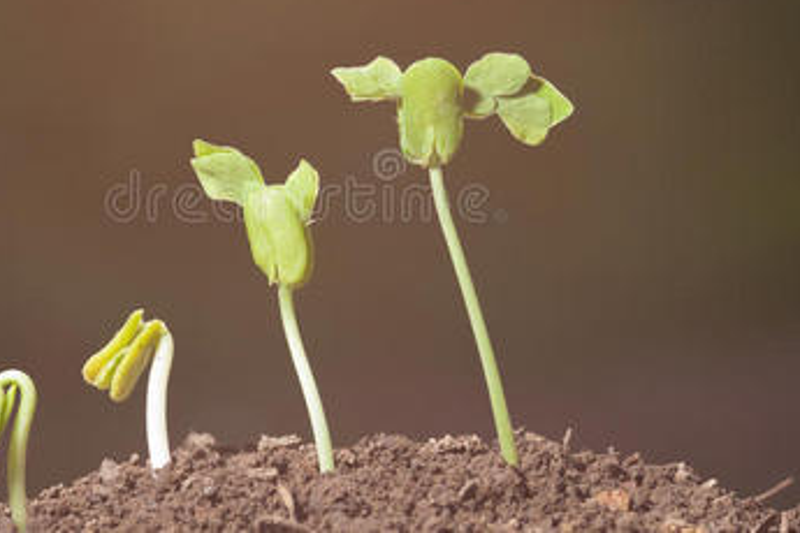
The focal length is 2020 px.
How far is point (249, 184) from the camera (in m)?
0.265
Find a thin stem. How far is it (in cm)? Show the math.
Location: (474, 318)
Edges: (432, 168), (515, 464)
Apparent size = sqrt((515 - 432)^2 + (464 - 168)^2) = 307 px
Actual size ≈ 4.1 cm
Distance from the camera = focal length * actual size / apparent size = 2020 * 4.1 / 307 = 27.0 cm
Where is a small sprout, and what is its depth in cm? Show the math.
Location: (439, 142)
Edges: (448, 63), (508, 462)
Apparent size = sqrt((508 - 448)^2 + (462 - 63)^2) = 403 px
Actual size ≈ 5.4 cm
Distance from the camera = focal length * actual size / apparent size = 2020 * 5.4 / 403 = 27.1 cm
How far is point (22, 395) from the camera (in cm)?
25.3
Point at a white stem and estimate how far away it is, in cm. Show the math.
Location: (158, 402)
Edges: (156, 469), (165, 332)
Apparent size = sqrt((165 - 156)^2 + (469 - 332)^2) = 137 px
Actual size ≈ 1.8 cm
Distance from the camera = focal length * actual size / apparent size = 2020 * 1.8 / 137 = 26.5 cm
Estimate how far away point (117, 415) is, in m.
0.304
